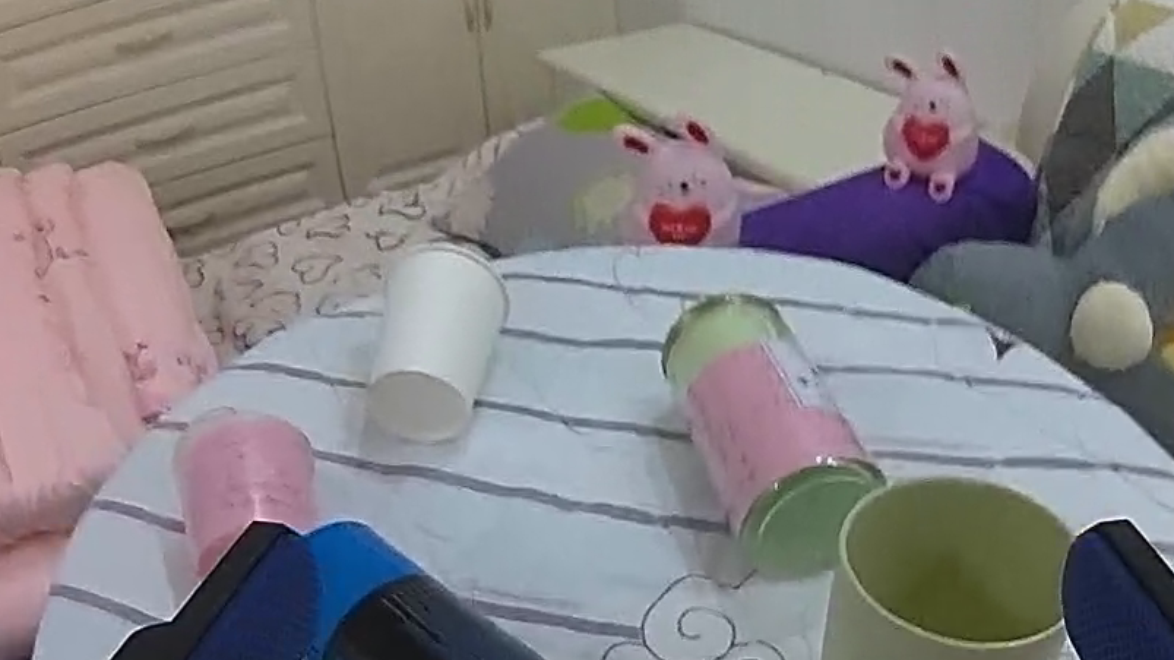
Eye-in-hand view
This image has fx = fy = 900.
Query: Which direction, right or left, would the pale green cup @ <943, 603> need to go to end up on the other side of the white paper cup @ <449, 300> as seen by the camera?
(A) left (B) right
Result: (A)
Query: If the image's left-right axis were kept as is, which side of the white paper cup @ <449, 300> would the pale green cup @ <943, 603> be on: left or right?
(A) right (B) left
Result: (A)
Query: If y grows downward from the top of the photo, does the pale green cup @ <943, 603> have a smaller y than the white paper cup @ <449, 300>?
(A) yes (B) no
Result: (B)
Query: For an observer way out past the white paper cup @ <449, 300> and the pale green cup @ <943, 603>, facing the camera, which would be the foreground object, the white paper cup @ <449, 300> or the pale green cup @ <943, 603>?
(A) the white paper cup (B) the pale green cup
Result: (A)
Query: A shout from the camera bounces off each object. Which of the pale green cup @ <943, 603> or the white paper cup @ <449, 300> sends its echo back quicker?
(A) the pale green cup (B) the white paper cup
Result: (A)
